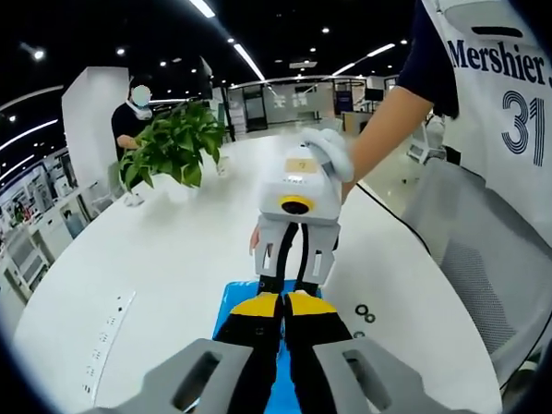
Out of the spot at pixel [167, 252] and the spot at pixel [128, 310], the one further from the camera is the spot at pixel [167, 252].
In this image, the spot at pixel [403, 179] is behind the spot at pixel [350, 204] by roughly 167.7 cm.
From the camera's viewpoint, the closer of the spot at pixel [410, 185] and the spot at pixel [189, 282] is the spot at pixel [189, 282].
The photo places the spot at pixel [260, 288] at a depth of 18.8 cm.
